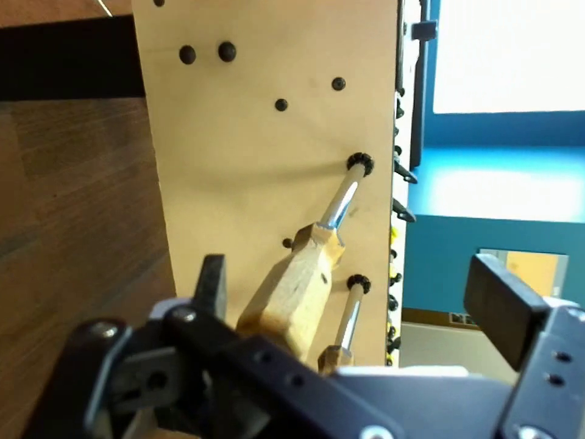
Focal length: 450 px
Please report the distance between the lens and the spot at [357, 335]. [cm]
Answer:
Close to 58.3 cm.
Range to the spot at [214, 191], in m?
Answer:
0.570 m.
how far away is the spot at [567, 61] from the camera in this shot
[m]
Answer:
3.506 m.
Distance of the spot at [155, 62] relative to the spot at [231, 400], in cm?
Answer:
It comes to 51.1 cm.
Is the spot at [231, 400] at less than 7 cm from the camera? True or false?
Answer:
False
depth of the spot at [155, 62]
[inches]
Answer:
I'd estimate 20.8 in.
